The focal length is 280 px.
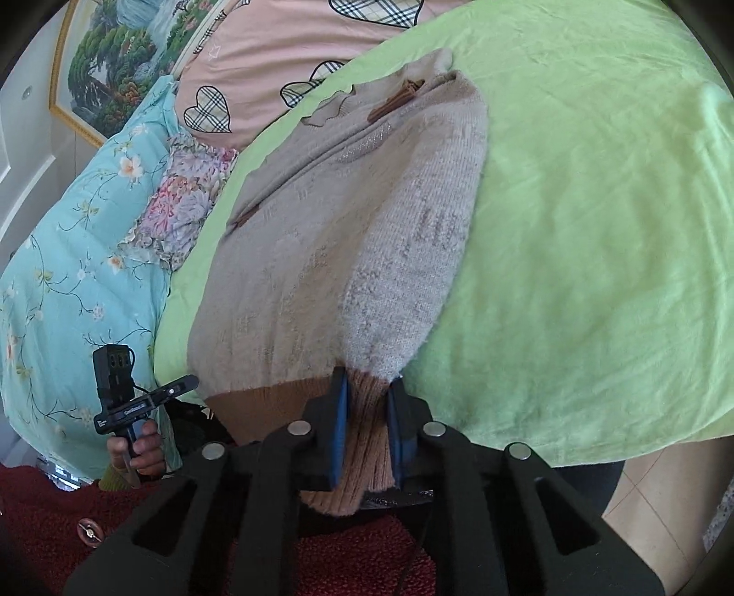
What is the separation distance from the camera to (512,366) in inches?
3.60

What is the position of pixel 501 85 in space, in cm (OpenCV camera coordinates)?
(12.0, -19.1, 16.6)

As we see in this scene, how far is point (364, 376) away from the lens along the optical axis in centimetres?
11.1

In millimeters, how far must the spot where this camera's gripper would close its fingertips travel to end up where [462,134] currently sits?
154

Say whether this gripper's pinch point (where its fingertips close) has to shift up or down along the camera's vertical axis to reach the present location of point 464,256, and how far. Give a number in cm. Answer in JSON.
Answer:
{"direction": "up", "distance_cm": 5.9}

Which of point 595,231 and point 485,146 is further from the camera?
point 485,146

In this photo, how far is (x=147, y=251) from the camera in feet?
2.049

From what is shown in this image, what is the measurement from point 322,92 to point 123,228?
64.0cm

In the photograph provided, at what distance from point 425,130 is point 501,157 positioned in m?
0.064

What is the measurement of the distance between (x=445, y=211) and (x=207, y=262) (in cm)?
52.5

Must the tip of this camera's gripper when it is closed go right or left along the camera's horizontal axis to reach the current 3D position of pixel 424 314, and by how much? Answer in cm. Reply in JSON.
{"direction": "right", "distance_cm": 2.4}

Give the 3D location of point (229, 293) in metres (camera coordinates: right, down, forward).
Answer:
(-0.157, -0.017, 0.312)

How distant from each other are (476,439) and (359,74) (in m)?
0.618

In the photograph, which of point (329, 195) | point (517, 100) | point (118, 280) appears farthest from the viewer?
point (118, 280)

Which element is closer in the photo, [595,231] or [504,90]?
[595,231]

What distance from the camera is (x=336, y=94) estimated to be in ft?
1.328

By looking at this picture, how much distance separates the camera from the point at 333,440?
0.077m

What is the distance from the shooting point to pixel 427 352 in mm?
118

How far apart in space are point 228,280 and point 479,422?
32.9cm

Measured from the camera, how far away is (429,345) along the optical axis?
0.117 m

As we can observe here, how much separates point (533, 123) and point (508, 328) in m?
0.134

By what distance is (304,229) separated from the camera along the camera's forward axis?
0.872 feet

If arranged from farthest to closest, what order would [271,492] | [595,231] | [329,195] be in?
1. [329,195]
2. [595,231]
3. [271,492]

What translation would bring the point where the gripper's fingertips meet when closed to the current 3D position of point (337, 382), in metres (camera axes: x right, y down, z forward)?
(-0.010, -0.008, -0.024)

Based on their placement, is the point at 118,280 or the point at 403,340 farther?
the point at 118,280

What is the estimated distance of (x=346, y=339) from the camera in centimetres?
11.7

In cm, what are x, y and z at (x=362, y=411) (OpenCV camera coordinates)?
(0.0, 4.2, 11.0)
